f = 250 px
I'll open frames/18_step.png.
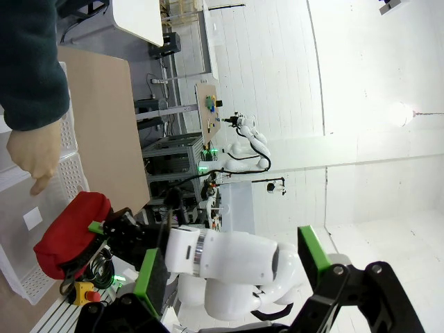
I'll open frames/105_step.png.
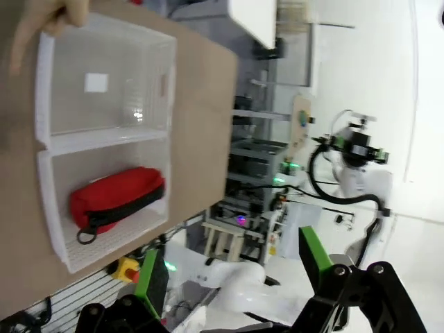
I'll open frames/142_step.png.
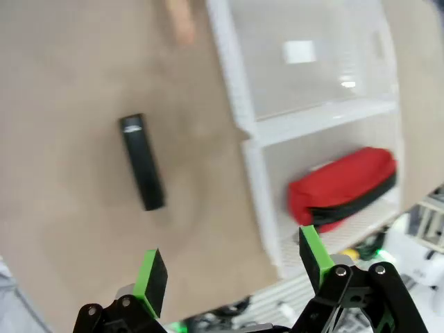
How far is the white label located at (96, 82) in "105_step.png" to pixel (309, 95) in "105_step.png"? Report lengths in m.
4.04
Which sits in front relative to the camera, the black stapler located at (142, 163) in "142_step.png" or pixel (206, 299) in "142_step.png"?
black stapler located at (142, 163) in "142_step.png"
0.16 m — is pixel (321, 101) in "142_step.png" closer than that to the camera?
nope
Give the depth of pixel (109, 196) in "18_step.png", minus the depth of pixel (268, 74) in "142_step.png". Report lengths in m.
0.41
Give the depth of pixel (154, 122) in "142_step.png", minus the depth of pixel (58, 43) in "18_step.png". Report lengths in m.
-1.12
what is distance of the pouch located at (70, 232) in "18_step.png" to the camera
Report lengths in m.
0.39
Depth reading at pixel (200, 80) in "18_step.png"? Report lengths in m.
4.17
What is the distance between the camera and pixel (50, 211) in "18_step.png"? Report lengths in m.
0.49
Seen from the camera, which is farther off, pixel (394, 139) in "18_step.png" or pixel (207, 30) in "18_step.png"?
pixel (394, 139) in "18_step.png"
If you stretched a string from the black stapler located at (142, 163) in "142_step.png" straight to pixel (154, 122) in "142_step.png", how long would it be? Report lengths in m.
0.07
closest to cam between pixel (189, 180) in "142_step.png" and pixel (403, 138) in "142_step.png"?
pixel (189, 180) in "142_step.png"
